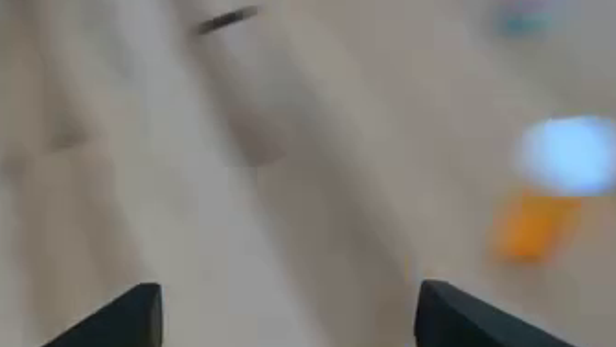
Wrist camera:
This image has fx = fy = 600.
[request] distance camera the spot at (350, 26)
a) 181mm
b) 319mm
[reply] b
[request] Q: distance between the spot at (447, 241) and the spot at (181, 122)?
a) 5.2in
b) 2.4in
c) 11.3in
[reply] c
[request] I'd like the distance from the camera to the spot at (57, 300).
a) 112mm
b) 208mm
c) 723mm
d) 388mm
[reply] d
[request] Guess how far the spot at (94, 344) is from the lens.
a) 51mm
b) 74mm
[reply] b
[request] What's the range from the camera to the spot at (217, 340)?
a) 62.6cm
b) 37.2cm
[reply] b
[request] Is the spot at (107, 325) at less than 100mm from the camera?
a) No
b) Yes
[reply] b
